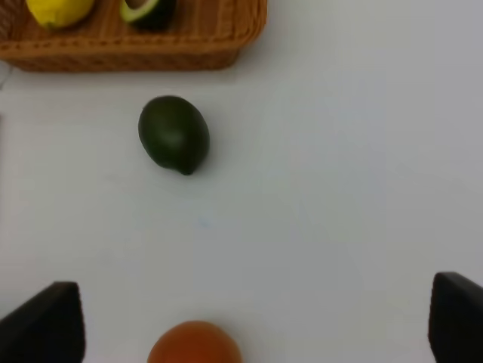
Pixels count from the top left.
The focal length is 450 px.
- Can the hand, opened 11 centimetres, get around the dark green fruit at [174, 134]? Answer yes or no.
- yes
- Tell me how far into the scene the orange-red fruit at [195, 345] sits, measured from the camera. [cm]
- ~31.2 centimetres
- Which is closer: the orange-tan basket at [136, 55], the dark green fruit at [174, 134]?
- the dark green fruit
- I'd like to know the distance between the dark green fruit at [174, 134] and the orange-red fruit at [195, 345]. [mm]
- ~172 millimetres
